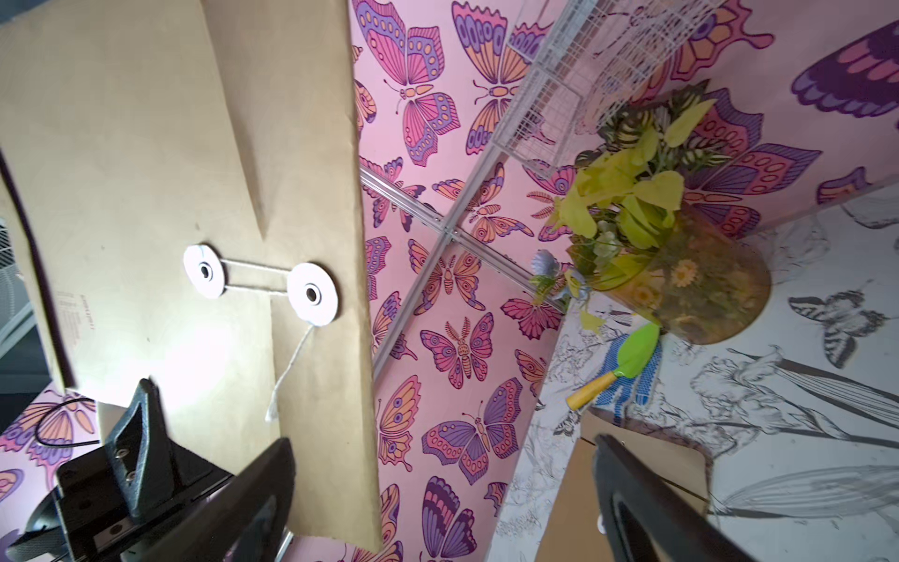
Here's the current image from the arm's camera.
fingertips to the white disc at (310, 284) under 3cm? True or false? Answer: false
